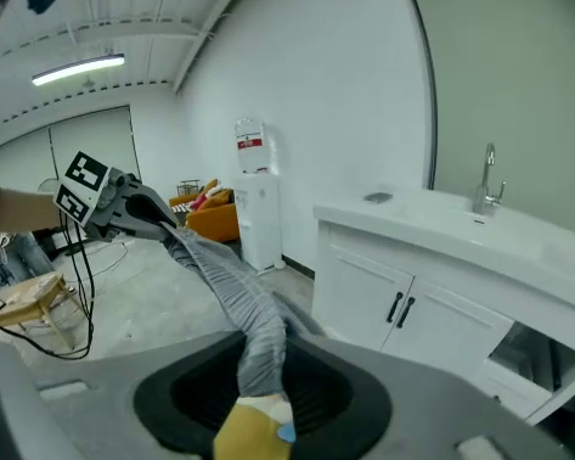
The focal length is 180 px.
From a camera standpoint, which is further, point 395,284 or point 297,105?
point 297,105

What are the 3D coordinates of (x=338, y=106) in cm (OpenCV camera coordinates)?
(29.2, -67.8, 92.4)

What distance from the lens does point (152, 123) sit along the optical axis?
8.830 feet

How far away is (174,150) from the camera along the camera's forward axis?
3.05 m

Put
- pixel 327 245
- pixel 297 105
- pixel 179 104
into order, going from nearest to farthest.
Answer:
pixel 327 245 < pixel 297 105 < pixel 179 104

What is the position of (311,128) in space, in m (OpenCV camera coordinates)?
(0.160, -0.629, 1.087)

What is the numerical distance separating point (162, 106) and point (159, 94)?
0.842ft

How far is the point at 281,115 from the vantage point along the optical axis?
123.0 centimetres

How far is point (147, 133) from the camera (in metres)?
2.69

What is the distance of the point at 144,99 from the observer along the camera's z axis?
2.46 meters

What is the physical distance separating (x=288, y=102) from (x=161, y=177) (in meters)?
3.09

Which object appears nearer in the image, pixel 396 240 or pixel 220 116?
pixel 396 240

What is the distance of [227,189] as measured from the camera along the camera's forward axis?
2.06 metres

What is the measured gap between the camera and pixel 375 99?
0.78m

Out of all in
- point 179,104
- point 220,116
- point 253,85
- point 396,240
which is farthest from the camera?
point 179,104

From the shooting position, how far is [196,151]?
2748 mm

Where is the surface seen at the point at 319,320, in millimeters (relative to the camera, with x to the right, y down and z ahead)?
(150, 407, 781)

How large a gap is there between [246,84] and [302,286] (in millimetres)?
1780

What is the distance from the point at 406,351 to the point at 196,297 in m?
1.33

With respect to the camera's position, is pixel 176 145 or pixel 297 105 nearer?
pixel 297 105

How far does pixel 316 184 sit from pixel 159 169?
10.800ft

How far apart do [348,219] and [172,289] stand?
1.49 metres

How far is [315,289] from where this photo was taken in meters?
0.74
